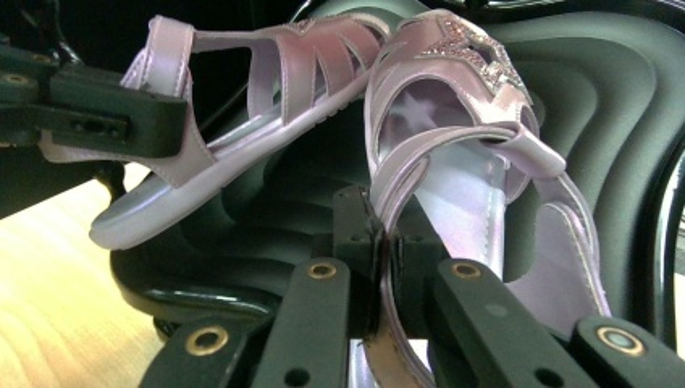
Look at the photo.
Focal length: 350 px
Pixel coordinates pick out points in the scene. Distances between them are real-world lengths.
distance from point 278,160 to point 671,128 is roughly 0.21 m
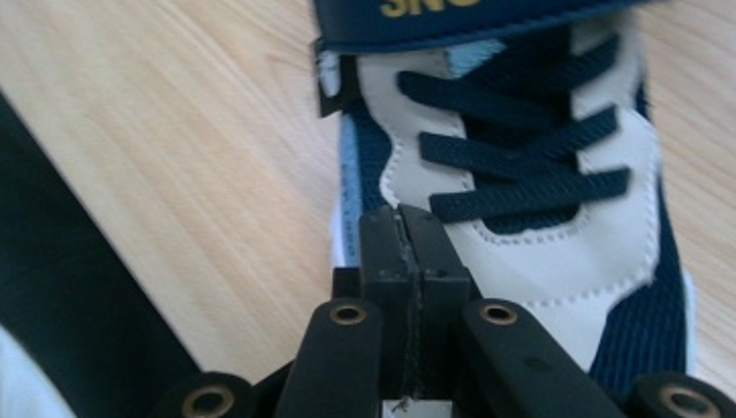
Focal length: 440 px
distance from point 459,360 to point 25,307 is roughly 0.26 m
